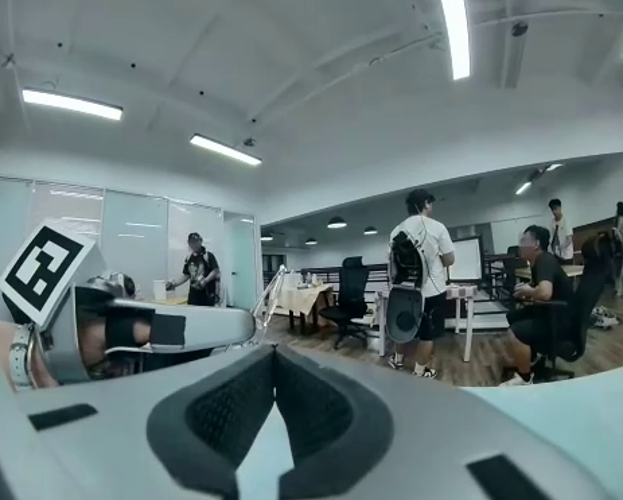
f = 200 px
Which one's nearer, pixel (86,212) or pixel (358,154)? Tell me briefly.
Pixel (86,212), it seems.
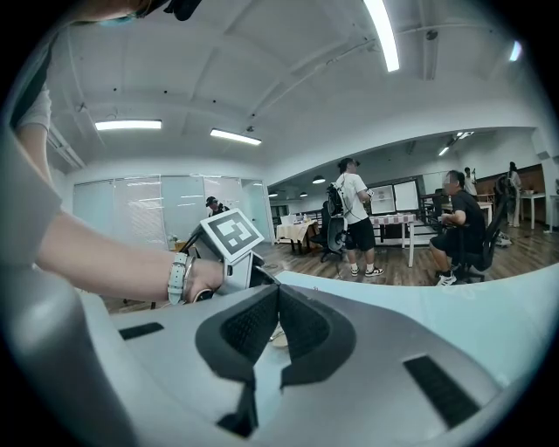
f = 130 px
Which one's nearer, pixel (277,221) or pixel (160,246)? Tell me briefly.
Pixel (160,246), it seems.
